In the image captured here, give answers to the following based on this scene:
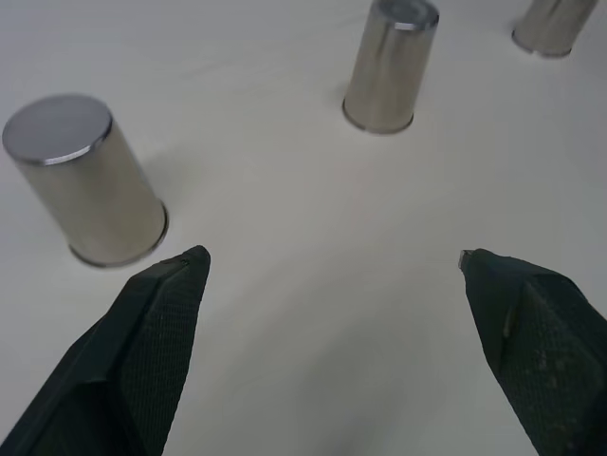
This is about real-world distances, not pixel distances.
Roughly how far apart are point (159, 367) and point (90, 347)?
0.014 meters

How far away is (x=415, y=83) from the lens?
26.6cm

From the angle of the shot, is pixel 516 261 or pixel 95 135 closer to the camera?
pixel 516 261

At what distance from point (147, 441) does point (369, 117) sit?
0.262m

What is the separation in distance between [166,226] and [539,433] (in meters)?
0.214

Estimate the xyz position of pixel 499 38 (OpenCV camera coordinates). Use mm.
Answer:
(198, -194, 374)

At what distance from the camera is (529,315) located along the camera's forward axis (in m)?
0.070

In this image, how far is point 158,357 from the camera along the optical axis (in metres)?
0.069

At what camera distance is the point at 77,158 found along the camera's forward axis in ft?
0.541

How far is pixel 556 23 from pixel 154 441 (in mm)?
453

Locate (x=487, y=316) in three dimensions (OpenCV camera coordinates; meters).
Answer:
(0.042, 0.020, 0.085)

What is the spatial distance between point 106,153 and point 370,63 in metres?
0.179

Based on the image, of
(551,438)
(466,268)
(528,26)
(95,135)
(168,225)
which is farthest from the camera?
(528,26)

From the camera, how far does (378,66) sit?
0.837 ft

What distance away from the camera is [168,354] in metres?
0.074

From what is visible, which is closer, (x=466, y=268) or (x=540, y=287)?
(x=540, y=287)

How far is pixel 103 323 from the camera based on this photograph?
6.4cm

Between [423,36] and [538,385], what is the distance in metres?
0.231

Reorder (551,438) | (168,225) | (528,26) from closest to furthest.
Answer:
(551,438)
(168,225)
(528,26)

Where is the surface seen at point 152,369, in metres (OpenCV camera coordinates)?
(-0.027, 0.025, 0.067)

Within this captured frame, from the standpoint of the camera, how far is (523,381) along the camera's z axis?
7.2 centimetres

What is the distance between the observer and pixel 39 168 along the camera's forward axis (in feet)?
0.535

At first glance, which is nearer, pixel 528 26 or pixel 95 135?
pixel 95 135
